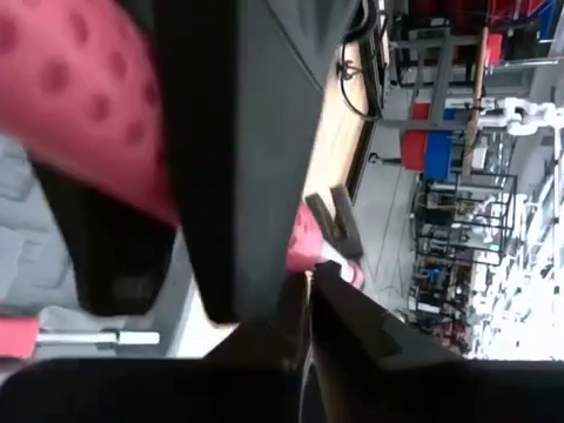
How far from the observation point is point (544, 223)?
4008 millimetres

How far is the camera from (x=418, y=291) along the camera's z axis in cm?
475.7

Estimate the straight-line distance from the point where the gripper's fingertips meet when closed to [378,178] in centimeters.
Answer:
396.7

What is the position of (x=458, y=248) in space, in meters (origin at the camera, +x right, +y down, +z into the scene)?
(2.066, 0.435, 4.528)

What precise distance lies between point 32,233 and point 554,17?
4966 mm

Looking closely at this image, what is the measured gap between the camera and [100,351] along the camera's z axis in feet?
0.676

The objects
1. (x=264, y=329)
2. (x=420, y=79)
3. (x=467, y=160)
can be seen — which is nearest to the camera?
(x=264, y=329)

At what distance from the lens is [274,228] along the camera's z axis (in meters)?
0.054

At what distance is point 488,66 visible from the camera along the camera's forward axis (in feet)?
12.089

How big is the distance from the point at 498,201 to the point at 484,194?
0.161m

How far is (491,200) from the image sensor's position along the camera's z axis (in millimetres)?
4253

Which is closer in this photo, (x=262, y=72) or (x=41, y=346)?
(x=262, y=72)

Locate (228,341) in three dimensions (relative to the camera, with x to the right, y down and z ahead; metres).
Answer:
(-0.009, 0.021, 0.062)

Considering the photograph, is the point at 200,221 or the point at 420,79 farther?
the point at 420,79

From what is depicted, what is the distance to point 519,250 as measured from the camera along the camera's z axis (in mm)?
4141

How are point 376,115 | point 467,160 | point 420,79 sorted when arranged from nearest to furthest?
point 376,115, point 467,160, point 420,79

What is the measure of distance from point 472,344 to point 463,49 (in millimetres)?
3142

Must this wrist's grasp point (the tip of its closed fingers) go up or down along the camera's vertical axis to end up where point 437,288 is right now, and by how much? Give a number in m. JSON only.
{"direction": "down", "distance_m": 0.908}

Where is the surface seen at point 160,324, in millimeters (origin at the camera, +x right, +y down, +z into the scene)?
(-82, 76, 251)

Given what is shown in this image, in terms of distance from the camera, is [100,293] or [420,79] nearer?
[100,293]

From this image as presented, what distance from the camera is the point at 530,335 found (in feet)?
13.100

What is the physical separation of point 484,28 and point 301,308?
4216mm

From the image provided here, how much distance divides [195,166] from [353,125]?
62.3 cm

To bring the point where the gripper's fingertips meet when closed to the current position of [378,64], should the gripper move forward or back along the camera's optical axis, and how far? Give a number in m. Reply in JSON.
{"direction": "forward", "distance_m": 0.551}

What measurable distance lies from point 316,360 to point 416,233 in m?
5.103

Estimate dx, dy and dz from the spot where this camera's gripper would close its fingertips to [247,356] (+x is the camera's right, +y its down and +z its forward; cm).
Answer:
(-1.1, 0.3, -5.2)

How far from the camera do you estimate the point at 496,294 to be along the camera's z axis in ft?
13.993
